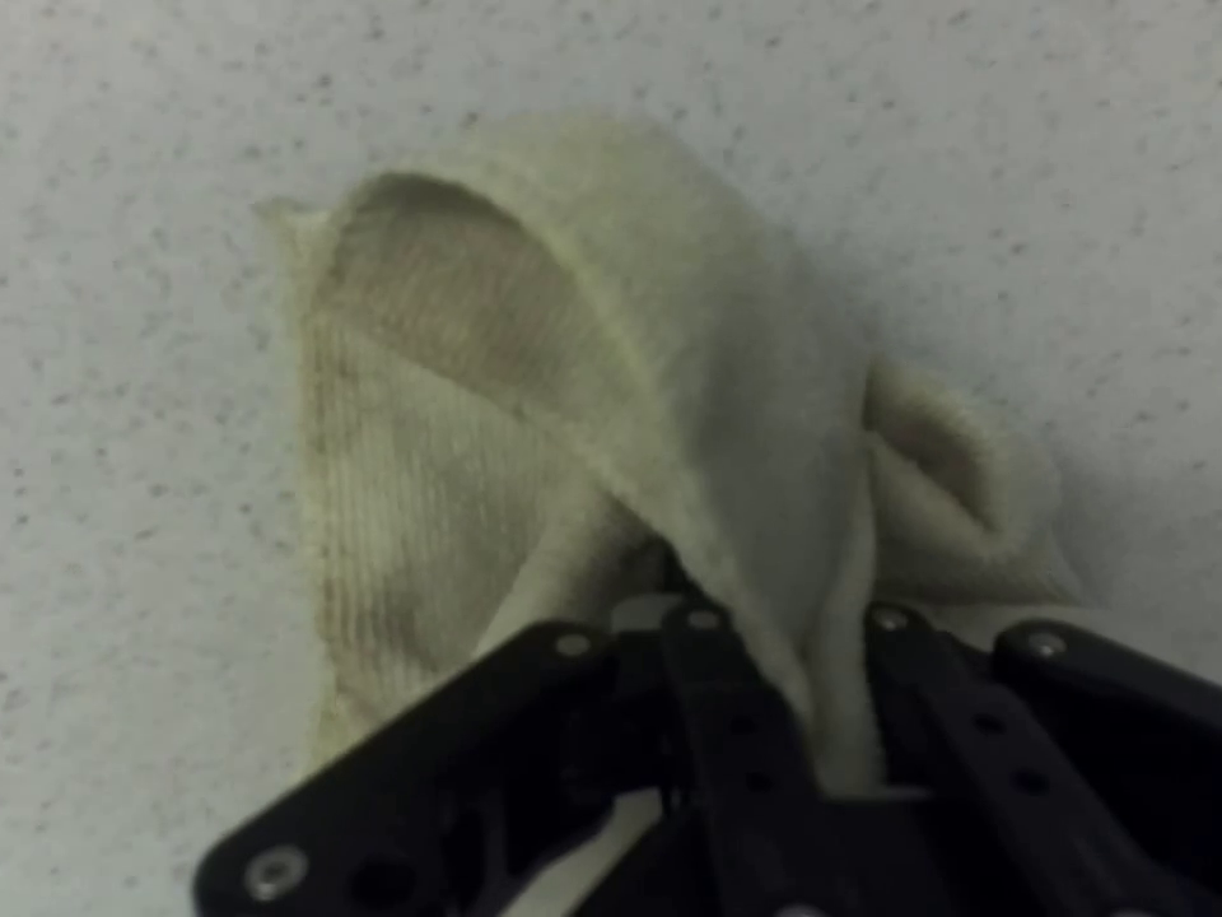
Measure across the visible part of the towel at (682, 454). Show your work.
Physical span ~ 12.2 cm
Opposite edges: (298, 489), (1010, 425)
Apparent span = sqrt((1010 - 298)**2 + (489 - 425)**2) = 715 px
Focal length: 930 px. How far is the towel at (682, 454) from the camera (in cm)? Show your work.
Depth = focal length * physical span / apparent span = 930 * 12.2 / 715 = 15.9 cm
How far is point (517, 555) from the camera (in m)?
0.165
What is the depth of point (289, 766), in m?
0.186
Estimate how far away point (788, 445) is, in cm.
13.9
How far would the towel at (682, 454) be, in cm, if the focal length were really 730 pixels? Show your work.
Depth = focal length * physical span / apparent span = 730 * 12.2 / 715 = 12.5 cm
